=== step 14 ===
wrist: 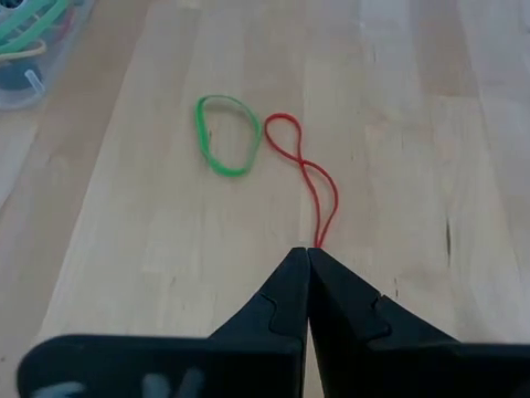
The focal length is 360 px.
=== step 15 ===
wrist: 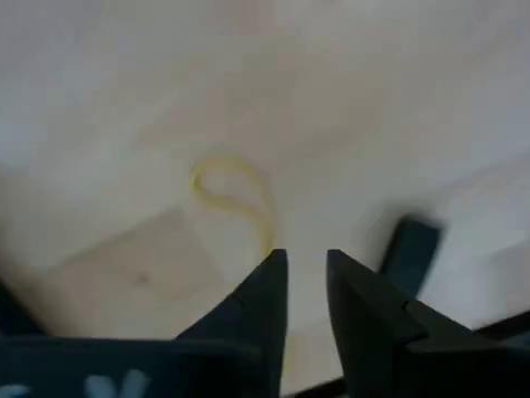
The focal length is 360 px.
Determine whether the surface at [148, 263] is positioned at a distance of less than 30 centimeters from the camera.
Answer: yes
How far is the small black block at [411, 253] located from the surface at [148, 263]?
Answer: 13.3 centimeters
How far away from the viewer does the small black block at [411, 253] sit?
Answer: 17.4 centimeters
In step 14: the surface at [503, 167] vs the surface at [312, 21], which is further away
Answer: the surface at [312, 21]
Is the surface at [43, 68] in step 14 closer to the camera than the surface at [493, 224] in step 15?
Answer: no
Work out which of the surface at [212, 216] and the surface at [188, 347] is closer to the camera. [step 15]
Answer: the surface at [188, 347]
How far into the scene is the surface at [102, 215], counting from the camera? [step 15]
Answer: 17.6 centimeters
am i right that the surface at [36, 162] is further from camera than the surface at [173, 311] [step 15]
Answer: no
